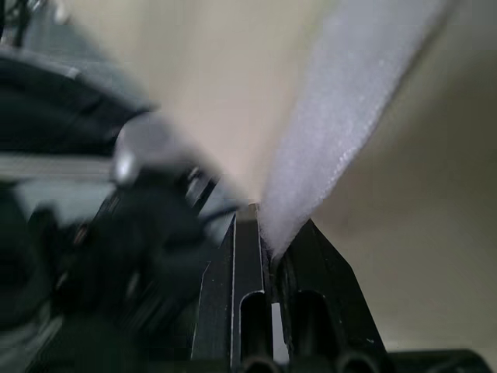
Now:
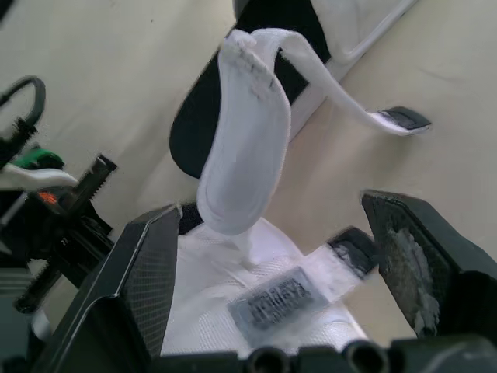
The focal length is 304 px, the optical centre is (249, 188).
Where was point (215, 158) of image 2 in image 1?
moved
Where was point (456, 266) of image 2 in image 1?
on the gripper
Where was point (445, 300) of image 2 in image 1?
on the gripper
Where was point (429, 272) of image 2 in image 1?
on the gripper
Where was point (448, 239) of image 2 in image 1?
on the gripper
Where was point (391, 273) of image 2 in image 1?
on the gripper
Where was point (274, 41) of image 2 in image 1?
moved
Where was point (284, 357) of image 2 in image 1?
on the gripper
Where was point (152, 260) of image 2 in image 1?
on the gripper
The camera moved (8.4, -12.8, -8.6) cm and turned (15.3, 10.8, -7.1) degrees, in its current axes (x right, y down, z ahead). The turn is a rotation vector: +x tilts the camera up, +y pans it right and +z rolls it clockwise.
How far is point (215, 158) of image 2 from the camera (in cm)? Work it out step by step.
Match in image 1: it moved, so can't triangulate
Depth by eye ≈ 12.0 cm
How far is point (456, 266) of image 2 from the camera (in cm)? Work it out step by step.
Match in image 1: it moves with the camera, so can't triangulate
Depth by eye ≈ 6.0 cm
